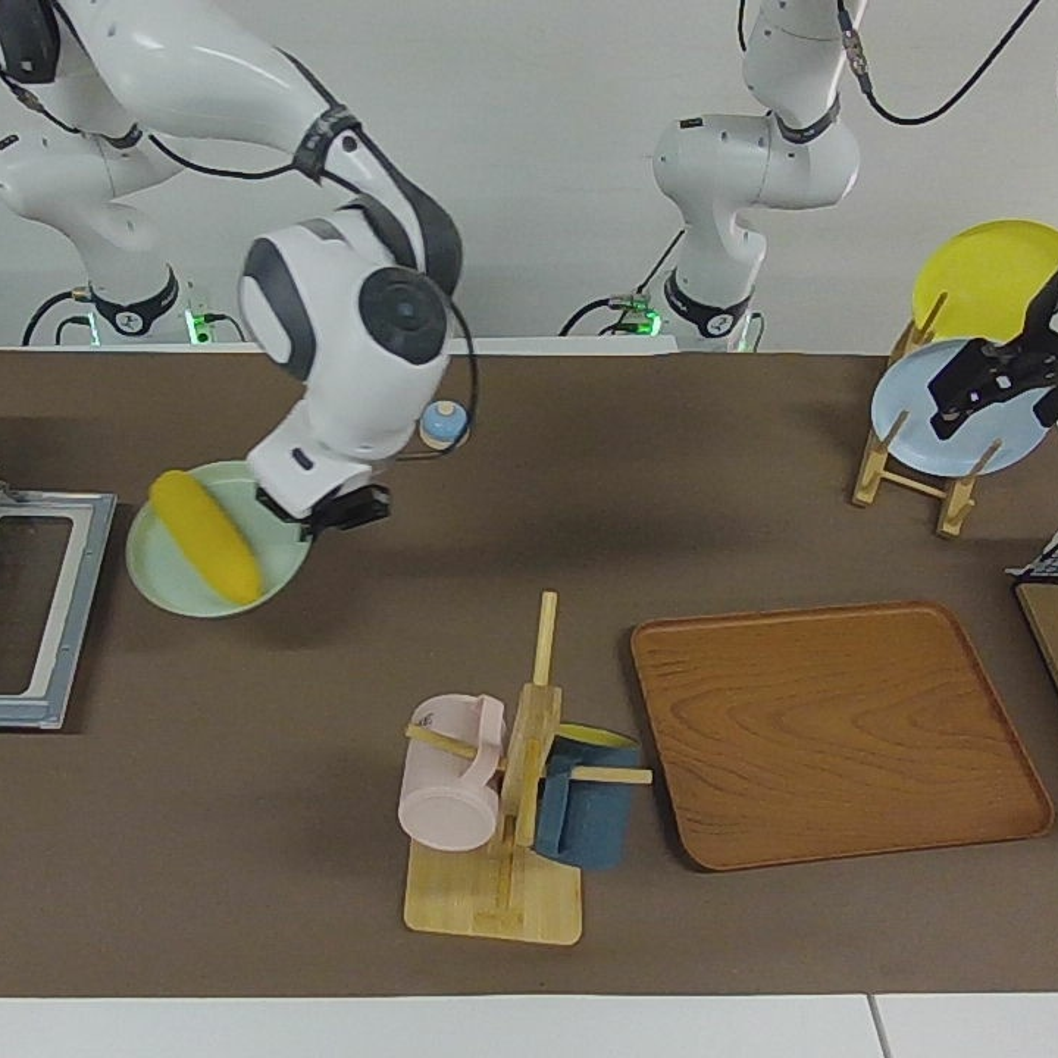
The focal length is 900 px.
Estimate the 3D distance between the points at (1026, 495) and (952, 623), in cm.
24.7
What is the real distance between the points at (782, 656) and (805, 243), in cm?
122.4
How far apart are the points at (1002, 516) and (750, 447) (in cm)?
30.8
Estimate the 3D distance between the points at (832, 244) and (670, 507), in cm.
111.6
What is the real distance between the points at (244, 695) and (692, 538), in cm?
54.8
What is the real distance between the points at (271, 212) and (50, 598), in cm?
105.1
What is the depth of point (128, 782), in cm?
88.9
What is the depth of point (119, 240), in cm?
117.8
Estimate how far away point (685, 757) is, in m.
0.905
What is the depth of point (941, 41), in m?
1.552
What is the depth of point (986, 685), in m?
0.963
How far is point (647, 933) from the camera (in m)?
0.817
